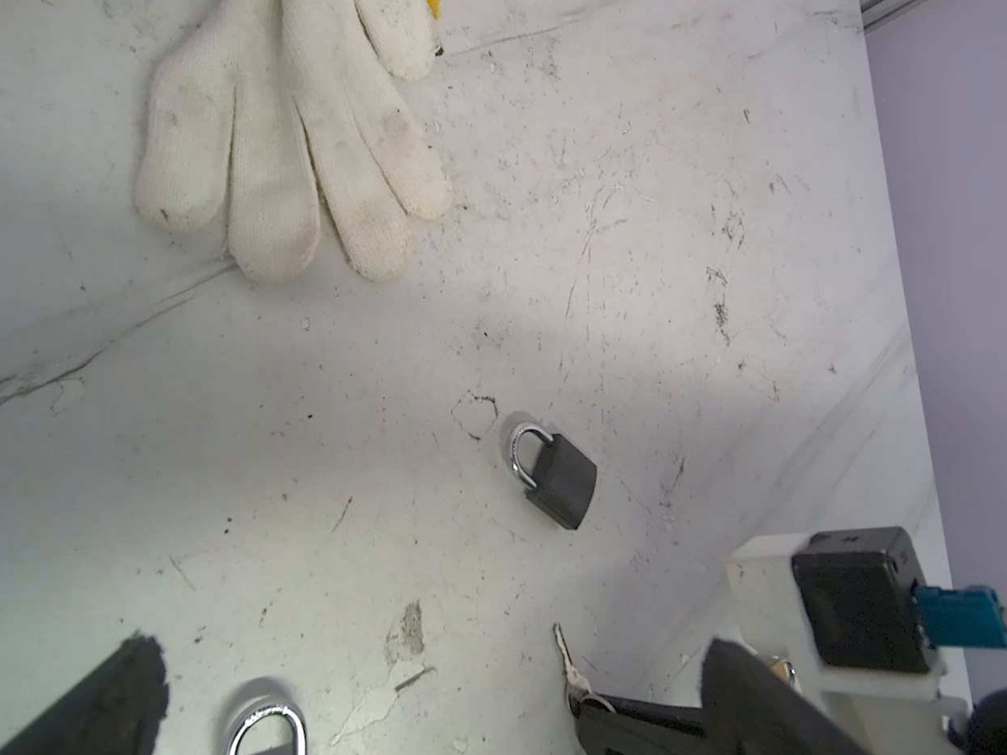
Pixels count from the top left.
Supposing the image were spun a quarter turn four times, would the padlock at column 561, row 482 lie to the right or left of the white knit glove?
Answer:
right
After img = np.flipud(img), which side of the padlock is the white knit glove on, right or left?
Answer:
left
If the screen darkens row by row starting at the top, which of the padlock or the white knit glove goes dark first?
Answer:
the white knit glove
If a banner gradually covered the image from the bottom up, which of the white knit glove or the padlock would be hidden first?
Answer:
the padlock
